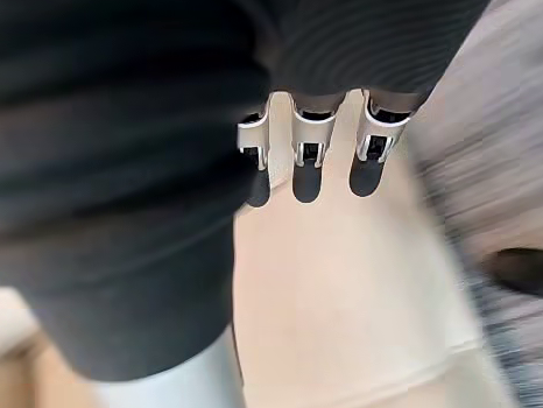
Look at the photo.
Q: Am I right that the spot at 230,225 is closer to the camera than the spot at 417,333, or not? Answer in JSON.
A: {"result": true}
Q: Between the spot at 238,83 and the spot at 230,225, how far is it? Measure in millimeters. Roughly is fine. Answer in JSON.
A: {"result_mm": 25}
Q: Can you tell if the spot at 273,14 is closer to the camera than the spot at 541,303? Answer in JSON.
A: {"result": true}
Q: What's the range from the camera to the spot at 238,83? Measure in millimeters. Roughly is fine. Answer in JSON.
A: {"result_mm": 63}
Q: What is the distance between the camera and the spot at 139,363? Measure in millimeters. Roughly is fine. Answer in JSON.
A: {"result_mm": 61}
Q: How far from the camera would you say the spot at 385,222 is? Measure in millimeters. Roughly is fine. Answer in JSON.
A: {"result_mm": 332}
